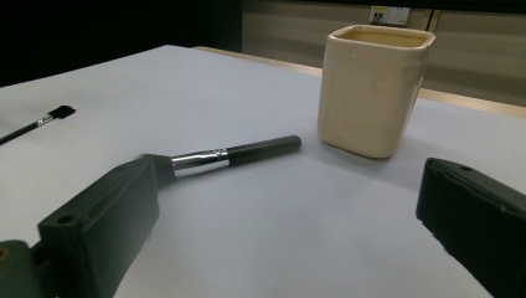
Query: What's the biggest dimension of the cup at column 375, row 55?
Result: 12.9 centimeters.
